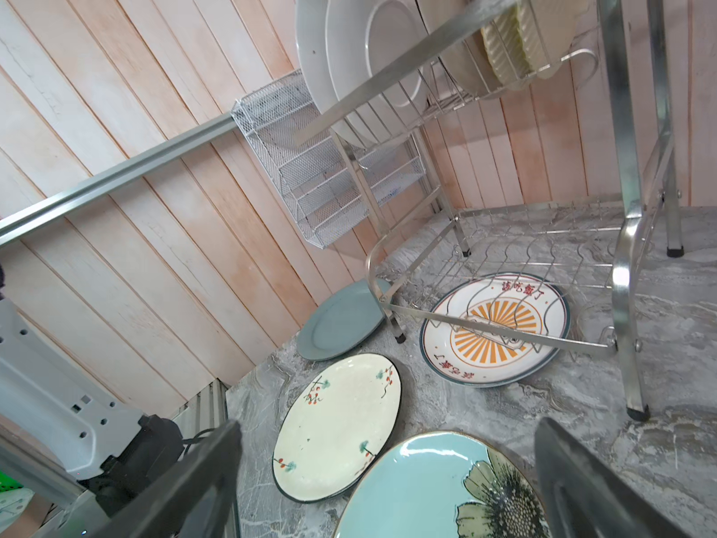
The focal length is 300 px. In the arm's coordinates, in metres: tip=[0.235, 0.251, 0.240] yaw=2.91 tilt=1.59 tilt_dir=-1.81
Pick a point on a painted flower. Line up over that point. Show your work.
Painted flower: pixel (507, 514)
Going straight down, the gripper lands: below the picture
Gap right in the picture ≈ 0.000 m
Gap up in the picture ≈ 0.079 m
Picture right, in the arm's axes = (cos(yaw), sin(yaw)) = (cos(2.91), sin(2.91)) = (-0.973, 0.230)
Picture up, in the arm's axes = (-sin(yaw), cos(yaw)) = (-0.230, -0.973)
Move = gap right × picture right + gap up × picture up = 0.000 × (-0.973, 0.230) + 0.079 × (-0.230, -0.973) = (-0.018, -0.077) m
New position = tip + move = (0.235, 0.251) + (-0.018, -0.077) = (0.217, 0.174) m
Length of the move = √((-0.018)² + (-0.077)²) = 0.079 m
Lined up to begin with (within 0.02 m)? 0.079 ≥ 0.02, so no
